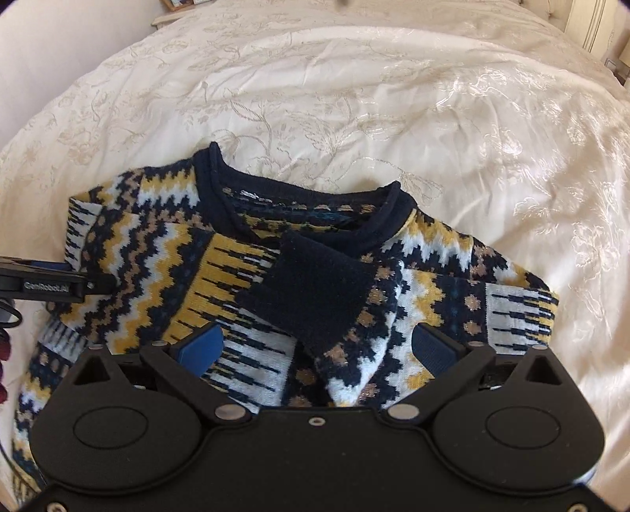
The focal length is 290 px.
> Does the camera see the cream embroidered bedspread at x=354, y=98 from a shorter distance than point x=274, y=195? (yes/no)
(Use 'skip' if it's out of view.)
no
